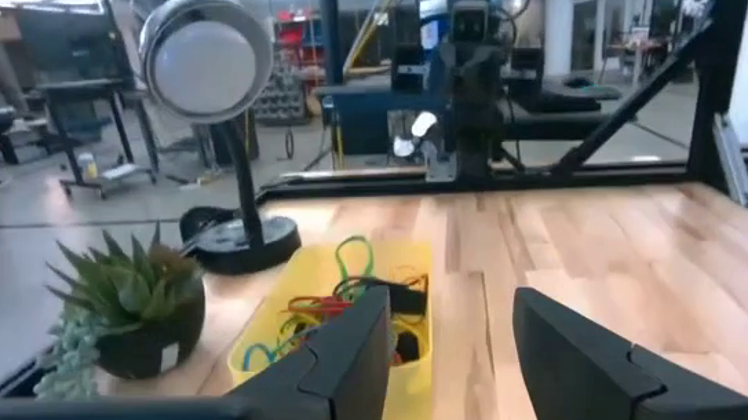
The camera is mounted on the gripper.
To touch the small potted plant, the robot must shift its gripper twenty-two centimetres to the left, twelve centimetres down and eighteen centimetres forward.
